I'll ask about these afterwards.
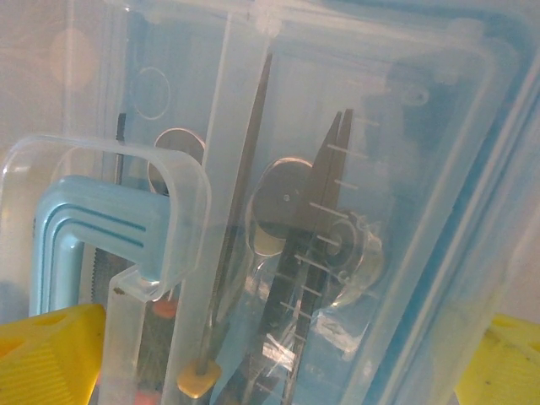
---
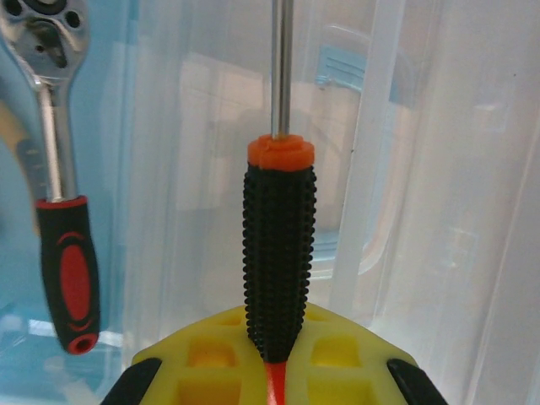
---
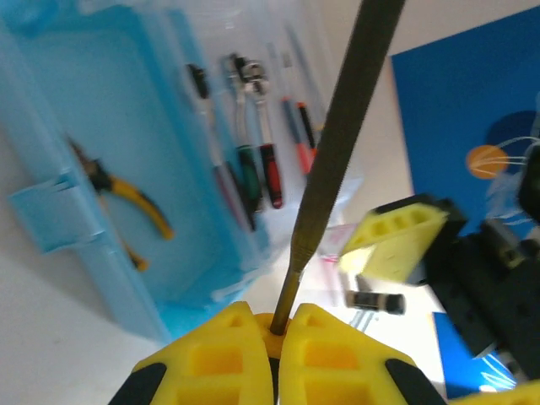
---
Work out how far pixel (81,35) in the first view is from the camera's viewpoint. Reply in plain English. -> It's 24.2 centimeters away.
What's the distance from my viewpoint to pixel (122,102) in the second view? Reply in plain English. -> It's roughly 19.9 centimeters from the lens.
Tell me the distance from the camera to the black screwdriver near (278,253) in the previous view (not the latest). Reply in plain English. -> About 6.7 centimeters.
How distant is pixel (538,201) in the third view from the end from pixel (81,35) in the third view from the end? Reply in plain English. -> About 29.8 centimeters apart.
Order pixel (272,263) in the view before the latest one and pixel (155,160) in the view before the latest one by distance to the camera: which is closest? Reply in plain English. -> Pixel (272,263) in the view before the latest one, it seems.
